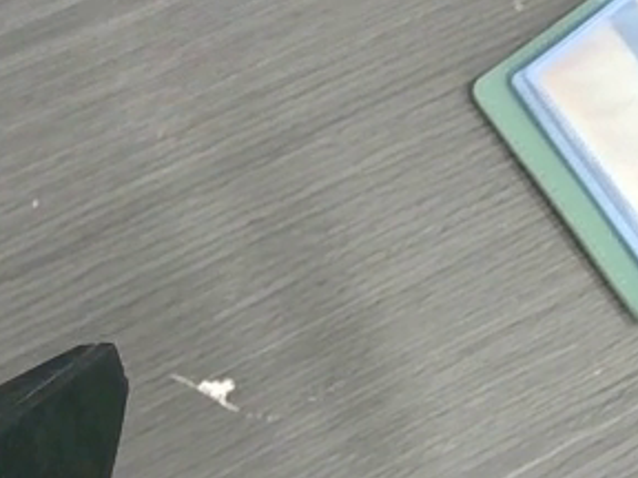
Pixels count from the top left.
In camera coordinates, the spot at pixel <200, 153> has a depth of 31.9 cm.
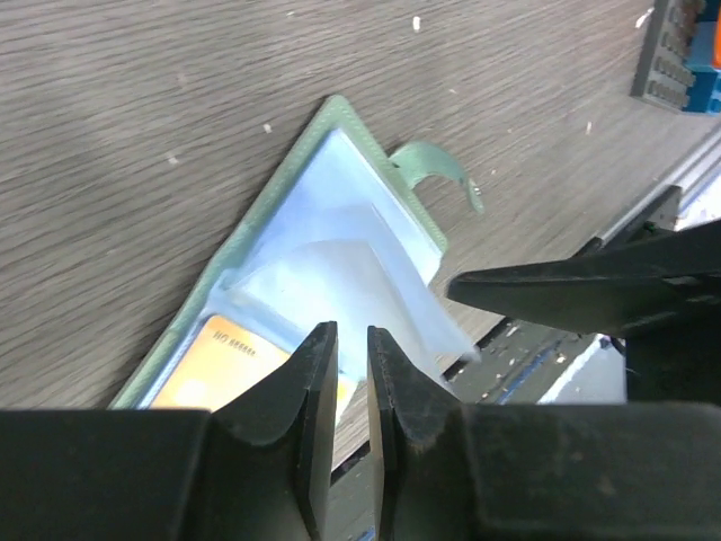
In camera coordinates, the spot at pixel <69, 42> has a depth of 12.0 cm.
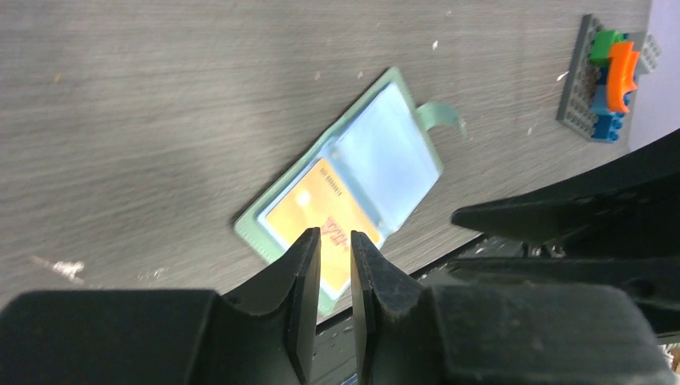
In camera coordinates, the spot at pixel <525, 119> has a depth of 37.9 cm.
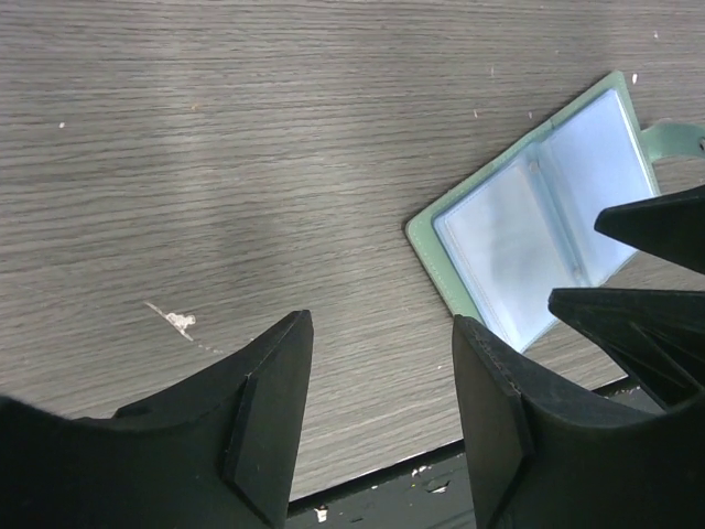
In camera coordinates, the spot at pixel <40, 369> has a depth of 18.5 cm.
